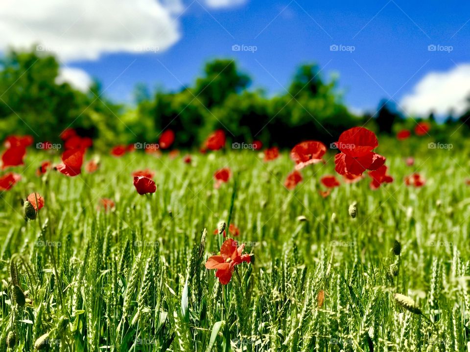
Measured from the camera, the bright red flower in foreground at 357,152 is 873 millimeters away.
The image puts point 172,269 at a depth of 1010 millimeters.
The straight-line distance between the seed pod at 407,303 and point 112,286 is 406 millimeters.
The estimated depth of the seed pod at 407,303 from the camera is 738 millimeters.
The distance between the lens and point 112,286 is 899 millimeters.
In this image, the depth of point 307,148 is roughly 1056 millimeters.
